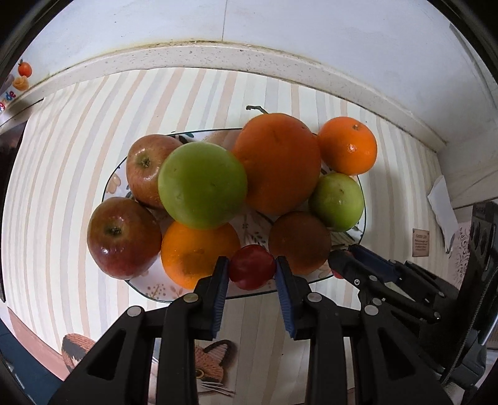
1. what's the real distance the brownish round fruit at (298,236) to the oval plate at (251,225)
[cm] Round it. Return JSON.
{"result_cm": 6}
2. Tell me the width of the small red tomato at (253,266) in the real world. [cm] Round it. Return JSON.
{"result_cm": 3}
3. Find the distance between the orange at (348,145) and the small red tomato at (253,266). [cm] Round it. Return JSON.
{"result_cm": 13}
